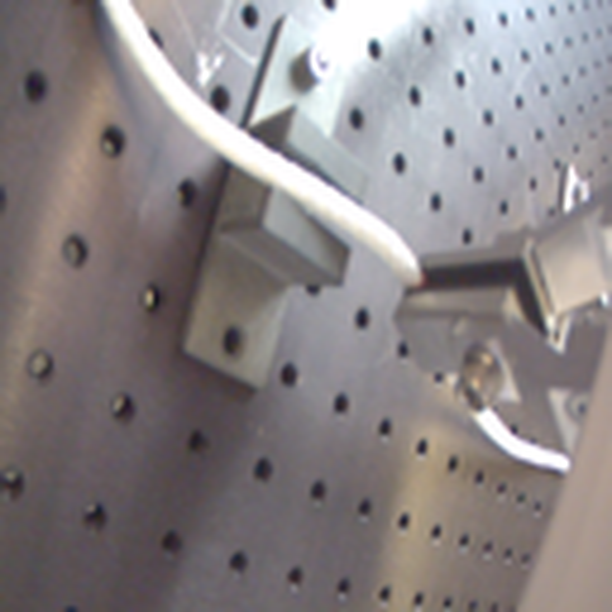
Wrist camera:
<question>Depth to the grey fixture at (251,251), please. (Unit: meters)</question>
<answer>Close to 0.145 m.</answer>
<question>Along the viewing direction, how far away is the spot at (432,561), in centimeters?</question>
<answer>It's roughly 21.7 cm from the lens.</answer>
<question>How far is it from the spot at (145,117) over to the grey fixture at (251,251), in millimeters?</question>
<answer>About 42 mm, straight-line.</answer>
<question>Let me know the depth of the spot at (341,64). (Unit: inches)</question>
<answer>The depth is 6.8 in.</answer>
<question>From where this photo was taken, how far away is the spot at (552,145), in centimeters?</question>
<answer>I'd estimate 27.1 cm.</answer>
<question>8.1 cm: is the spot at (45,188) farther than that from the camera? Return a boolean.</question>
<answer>true</answer>
